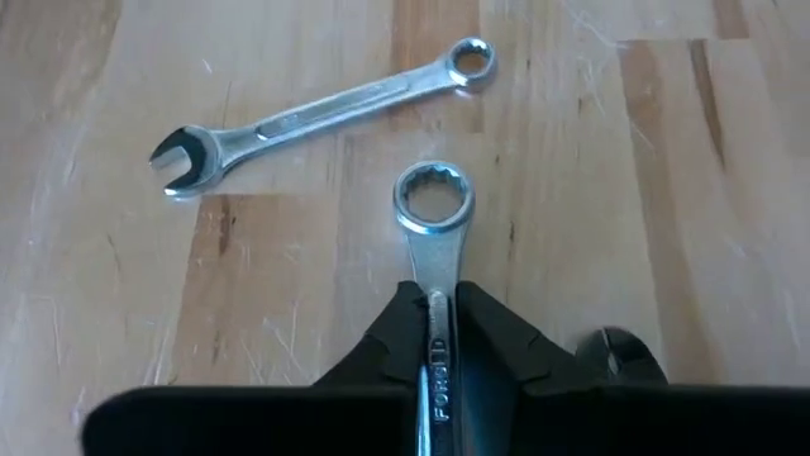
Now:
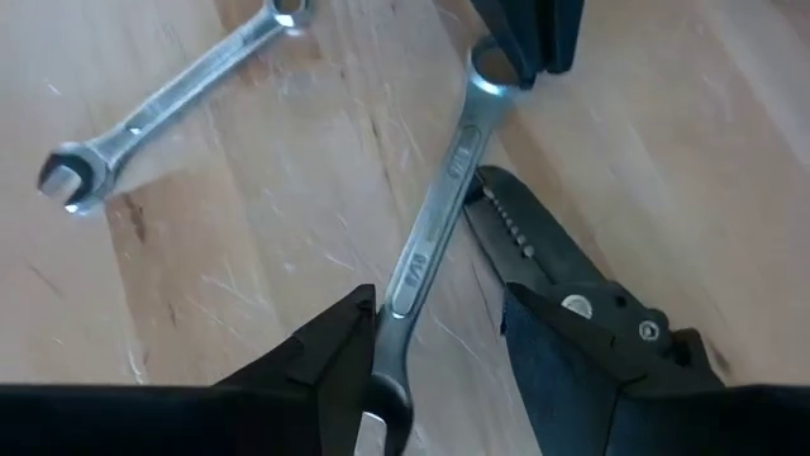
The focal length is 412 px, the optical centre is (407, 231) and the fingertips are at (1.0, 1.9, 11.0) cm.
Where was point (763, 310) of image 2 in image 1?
out of view
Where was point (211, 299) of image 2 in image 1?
[263, 347]
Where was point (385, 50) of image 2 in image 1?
[555, 149]
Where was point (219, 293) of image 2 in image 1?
[273, 344]
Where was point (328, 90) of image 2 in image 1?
[476, 170]
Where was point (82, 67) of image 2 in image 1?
[242, 57]
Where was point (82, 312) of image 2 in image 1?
[133, 306]
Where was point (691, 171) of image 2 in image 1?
out of view
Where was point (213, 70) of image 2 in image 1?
[364, 104]
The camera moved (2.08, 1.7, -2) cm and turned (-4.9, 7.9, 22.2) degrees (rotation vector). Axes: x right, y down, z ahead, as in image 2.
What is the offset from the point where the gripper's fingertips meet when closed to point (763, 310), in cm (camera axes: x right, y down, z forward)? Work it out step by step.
In image 1: out of view, so can't triangulate
Estimated depth ≈ 12.3 cm
Right of the camera ≈ 10.8 cm
Down from the camera ≈ 2.4 cm
Offset = (right, down, depth) − fingertips = (10.8, 2.4, 12.3) − (1.0, 1.9, 11.0) = (9.8, 0.5, 1.3) cm
Is that point where the fingertips would close? no
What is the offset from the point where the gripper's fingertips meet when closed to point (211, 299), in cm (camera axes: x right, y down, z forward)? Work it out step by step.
In image 1: (263, 347)
Lens distortion: small
With the camera's turn undone = (263, 347) rotated by (4.9, -7.9, -22.2) degrees = (252, 373)
Shift in y = 373 − 299 = 74 px
Pixels from centre = 373 − 231 = 142 px
Depth = (focal length × move down − pixels from centre × move ahead) / shift = (412 × 1.7 − 142 × (-2)) / 74 = (700.4 − (-284)) / 74 = 984.4 / 74 = 13.3 cm
Right of the camera = (x − centre x) × depth / focal length = (211 − 407) × 13.3 / 412 = -6.3 cm
Down from the camera = (y − centre y) × depth / focal length = (299 − 231) × 13.3 / 412 = 2.2 cm
Offset = (right, down, depth) − fingertips = (-6.3, 2.2, 13.3) − (1.0, 1.9, 11.0) = (-7.3, 0.3, 2.3) cm
Is that point where the fingertips would close? no
